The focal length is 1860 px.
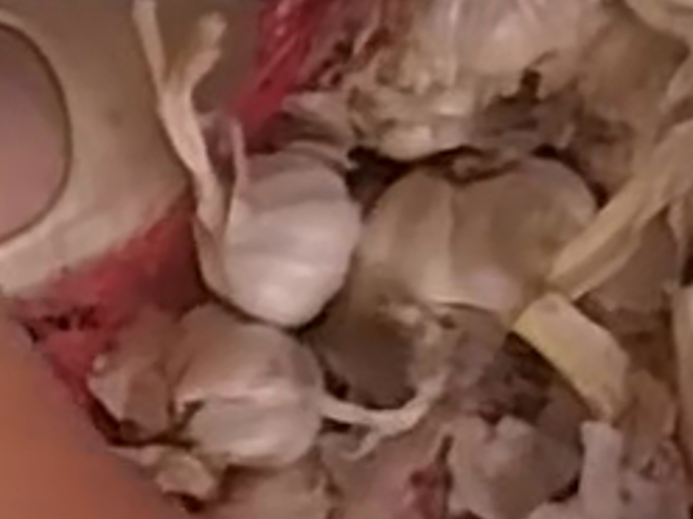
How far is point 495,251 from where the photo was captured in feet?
1.32

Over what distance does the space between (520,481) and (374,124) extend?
8.7 cm

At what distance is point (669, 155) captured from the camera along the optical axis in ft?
1.26

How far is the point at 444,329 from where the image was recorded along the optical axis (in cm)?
40.3

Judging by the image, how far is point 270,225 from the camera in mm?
400

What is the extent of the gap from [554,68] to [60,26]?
131 mm

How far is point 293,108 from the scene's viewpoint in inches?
16.62

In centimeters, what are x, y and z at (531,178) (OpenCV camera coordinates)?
(4.1, -1.8, 41.0)

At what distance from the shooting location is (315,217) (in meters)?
0.40

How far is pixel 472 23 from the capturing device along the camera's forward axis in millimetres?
390

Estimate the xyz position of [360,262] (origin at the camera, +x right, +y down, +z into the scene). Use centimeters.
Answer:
(0.3, 0.1, 41.2)

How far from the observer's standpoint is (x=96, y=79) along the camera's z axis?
450mm

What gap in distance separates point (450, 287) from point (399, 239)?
1.6cm

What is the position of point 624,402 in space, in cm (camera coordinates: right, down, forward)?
(5.8, 3.0, 39.0)

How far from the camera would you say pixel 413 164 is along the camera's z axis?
0.42 m

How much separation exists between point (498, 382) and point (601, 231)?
0.05 m

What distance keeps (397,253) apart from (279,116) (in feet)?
0.14
